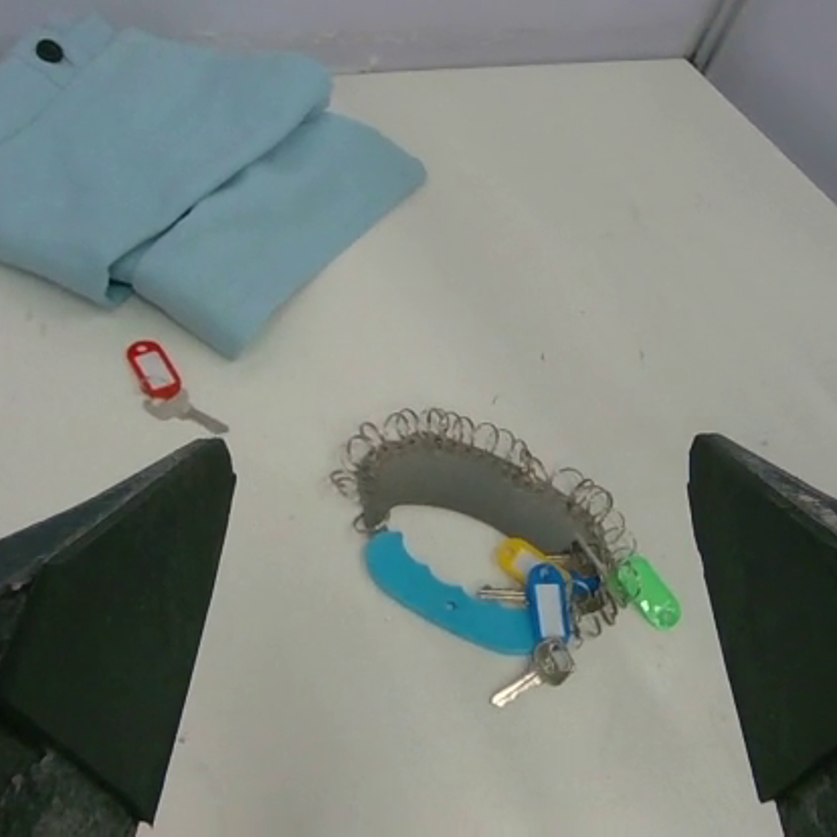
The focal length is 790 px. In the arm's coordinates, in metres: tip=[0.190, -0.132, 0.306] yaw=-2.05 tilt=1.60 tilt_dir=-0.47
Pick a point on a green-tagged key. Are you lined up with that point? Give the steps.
Green-tagged key: pixel (643, 589)
Spot straight below the gripper: (299, 801)
Offset right in the picture ≈ 0.191 m
Offset up in the picture ≈ 0.122 m
Picture right, in the arm's axes = (cos(yaw), sin(yaw)) = (cos(-2.05), sin(-2.05)) = (-0.461, -0.887)
Picture up, in the arm's axes = (-sin(yaw), cos(yaw)) = (0.887, -0.461)
Move = offset right · picture right + offset up · picture up = 0.191 · (-0.461, -0.887) + 0.122 · (0.887, -0.461) = (0.020, -0.226) m
New position = tip + move = (0.190, -0.132) + (0.020, -0.226) = (0.210, -0.358) m
Length of the move = √(0.020² + (-0.226)²) = 0.227 m
Lined up (within 0.02 m)? 0.227 ≥ 0.02, so no
